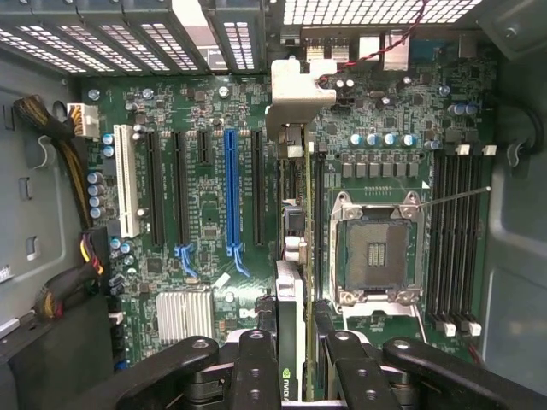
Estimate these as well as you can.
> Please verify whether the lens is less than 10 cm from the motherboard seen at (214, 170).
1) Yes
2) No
2) No
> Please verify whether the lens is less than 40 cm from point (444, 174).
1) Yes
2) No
1) Yes
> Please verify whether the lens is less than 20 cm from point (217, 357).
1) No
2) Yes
2) Yes
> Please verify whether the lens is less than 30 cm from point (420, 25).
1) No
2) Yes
2) Yes
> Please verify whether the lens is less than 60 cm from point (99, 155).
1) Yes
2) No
1) Yes
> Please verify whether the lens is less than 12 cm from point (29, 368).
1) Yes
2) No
2) No
